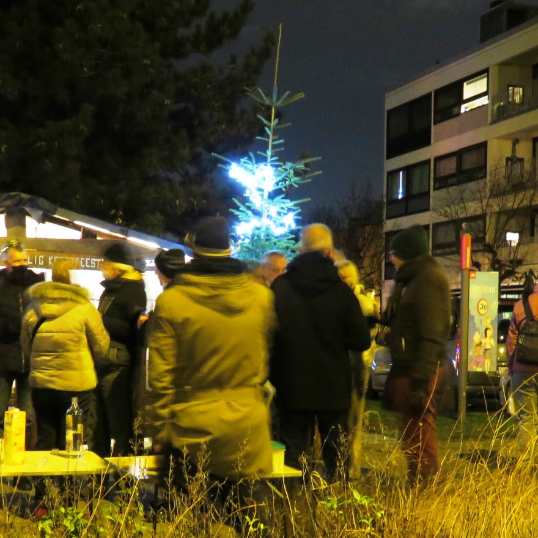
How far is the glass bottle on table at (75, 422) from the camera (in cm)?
585.5
